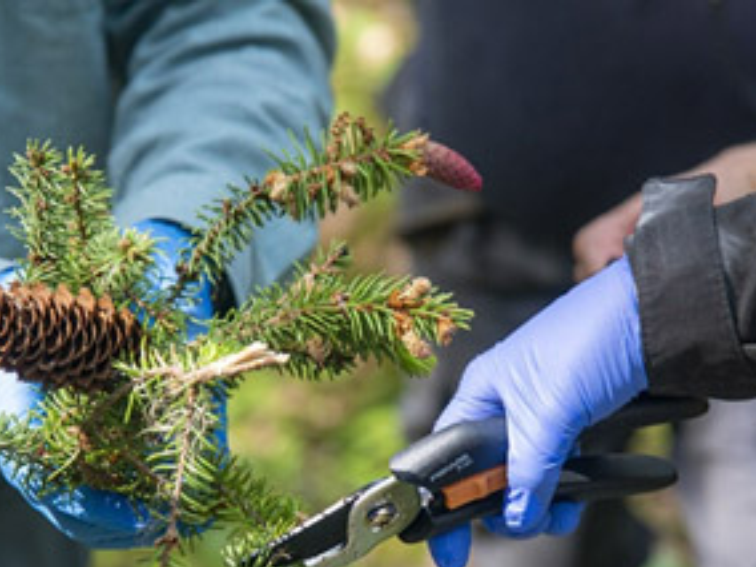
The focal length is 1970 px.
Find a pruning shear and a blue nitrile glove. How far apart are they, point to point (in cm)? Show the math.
Pruning shear: pixel (456, 491), depth ≈ 96.2 cm
Blue nitrile glove: pixel (25, 397), depth ≈ 95.4 cm
Offset in the image plane ≈ 21.5 cm
Depth offset = 96.2 − 95.4 = 0.8 cm
Straight-line distance = √(offset in the image plane² + depth offset²) = √(21.5² + 0.8²) = 21.5 cm
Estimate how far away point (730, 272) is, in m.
0.963
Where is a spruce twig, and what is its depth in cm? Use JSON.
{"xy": [145, 344], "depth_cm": 86.4}
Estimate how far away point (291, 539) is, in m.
0.903
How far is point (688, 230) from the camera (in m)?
0.965
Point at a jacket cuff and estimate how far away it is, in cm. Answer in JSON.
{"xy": [685, 294], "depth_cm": 96.3}
